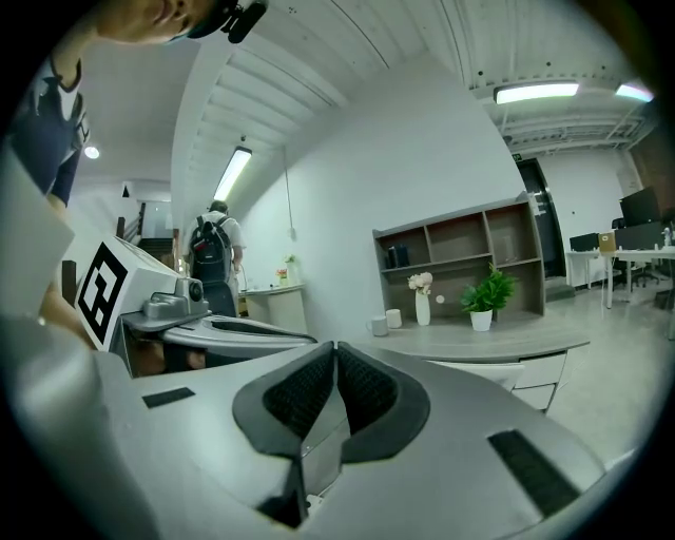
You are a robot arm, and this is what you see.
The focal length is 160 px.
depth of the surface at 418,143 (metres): 0.84
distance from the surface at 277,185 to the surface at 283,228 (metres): 0.63
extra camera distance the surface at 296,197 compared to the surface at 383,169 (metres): 0.62
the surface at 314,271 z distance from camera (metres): 1.51
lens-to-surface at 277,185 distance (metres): 1.87
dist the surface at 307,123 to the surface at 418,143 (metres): 1.46
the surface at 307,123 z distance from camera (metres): 1.52
